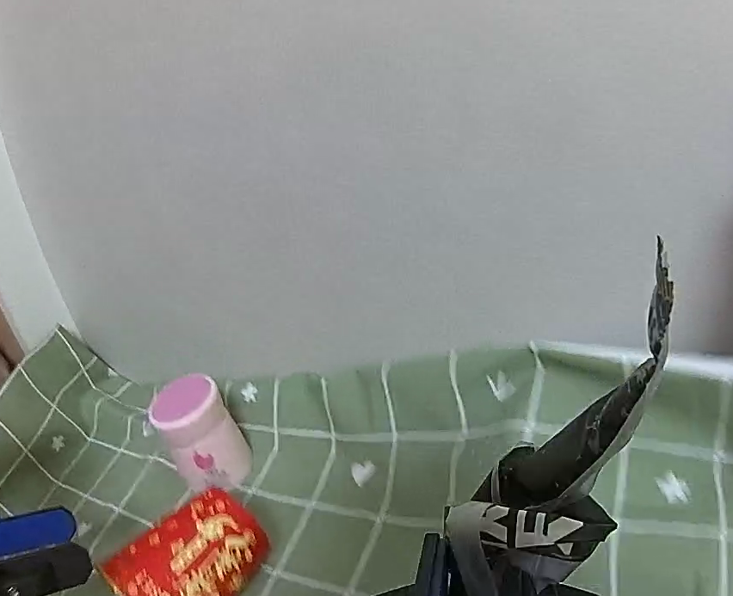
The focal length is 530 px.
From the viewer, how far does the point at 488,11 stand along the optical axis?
0.640 feet

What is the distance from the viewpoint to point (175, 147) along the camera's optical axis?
11.69 inches

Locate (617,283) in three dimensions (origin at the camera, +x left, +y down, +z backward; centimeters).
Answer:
(-11.4, -1.0, -22.5)

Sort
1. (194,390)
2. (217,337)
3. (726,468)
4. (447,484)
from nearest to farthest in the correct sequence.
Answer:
1. (726,468)
2. (447,484)
3. (194,390)
4. (217,337)

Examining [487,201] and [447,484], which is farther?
[447,484]

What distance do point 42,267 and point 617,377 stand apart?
44.0cm

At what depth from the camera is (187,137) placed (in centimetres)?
29.0

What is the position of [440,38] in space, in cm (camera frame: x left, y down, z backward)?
(-2.5, -11.4, -20.9)

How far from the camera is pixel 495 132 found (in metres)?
0.220

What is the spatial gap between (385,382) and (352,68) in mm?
179

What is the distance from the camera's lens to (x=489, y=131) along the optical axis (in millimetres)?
221

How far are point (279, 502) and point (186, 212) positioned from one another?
0.191 m

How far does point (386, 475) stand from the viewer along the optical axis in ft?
0.990

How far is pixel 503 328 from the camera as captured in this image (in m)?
0.265

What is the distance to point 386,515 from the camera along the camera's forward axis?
0.284m

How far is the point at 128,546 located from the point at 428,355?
199mm

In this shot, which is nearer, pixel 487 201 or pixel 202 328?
pixel 487 201

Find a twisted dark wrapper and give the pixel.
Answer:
[549,504]
